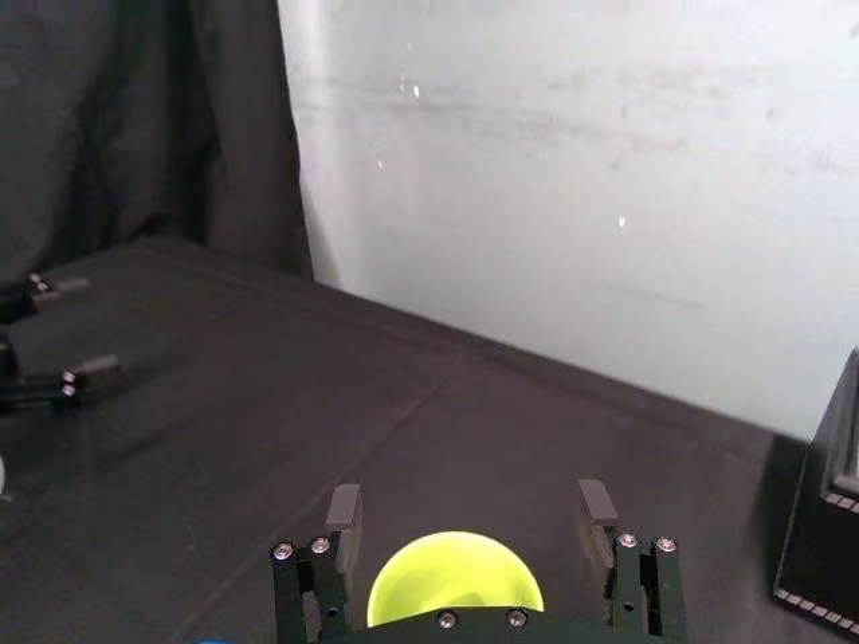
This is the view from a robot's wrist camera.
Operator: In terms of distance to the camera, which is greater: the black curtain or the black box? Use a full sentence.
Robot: Between the black curtain and the black box, the one lying at greater depth is the black curtain.
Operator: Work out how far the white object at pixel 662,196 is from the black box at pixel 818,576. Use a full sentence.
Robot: The distance of the white object at pixel 662,196 from the black box at pixel 818,576 is about 18.0 in.
